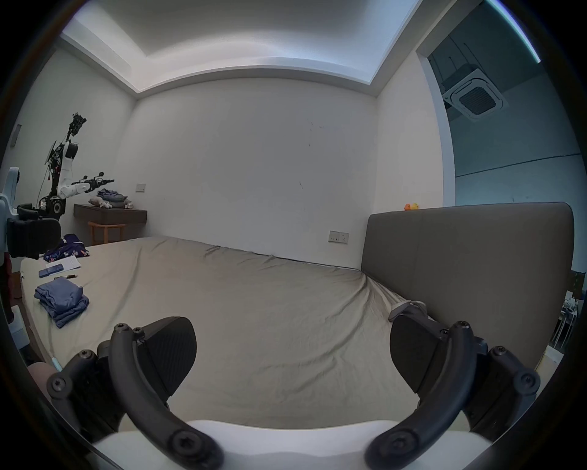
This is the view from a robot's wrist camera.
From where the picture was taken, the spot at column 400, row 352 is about 0.2 feet away.
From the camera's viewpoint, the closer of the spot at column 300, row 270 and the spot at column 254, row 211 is the spot at column 300, row 270.
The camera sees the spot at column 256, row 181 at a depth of 4.7 feet.
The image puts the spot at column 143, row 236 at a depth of 4.7 feet.
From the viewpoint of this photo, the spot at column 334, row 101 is 4.5 feet away.
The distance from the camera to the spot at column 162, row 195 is 4.7 feet.
